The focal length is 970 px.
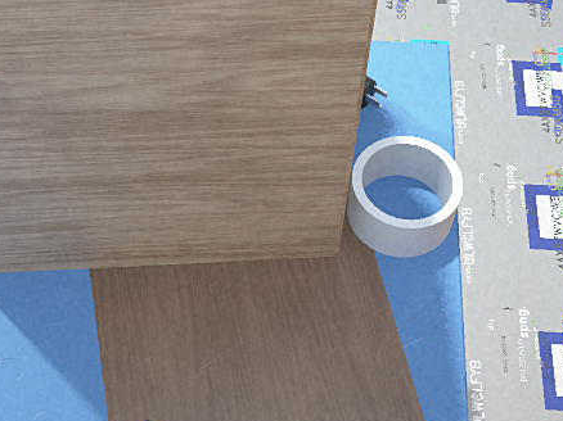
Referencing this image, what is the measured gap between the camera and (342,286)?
80.2cm

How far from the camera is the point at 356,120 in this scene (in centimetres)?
66.2

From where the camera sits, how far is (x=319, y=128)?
66.2 centimetres

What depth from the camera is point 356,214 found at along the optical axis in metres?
0.808

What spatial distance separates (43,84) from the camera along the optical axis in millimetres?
601

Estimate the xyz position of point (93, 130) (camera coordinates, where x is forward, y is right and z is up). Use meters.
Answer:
(0.645, -0.126, 0.054)

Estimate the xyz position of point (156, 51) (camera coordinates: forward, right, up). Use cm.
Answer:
(58.4, -7.6, 9.6)

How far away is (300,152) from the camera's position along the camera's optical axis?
0.684 m

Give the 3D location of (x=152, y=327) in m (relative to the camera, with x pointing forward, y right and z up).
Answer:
(0.778, -0.104, -0.095)

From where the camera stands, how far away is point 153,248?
2.572 feet

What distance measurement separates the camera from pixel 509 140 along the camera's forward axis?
5.671ft

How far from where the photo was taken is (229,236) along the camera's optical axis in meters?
0.777
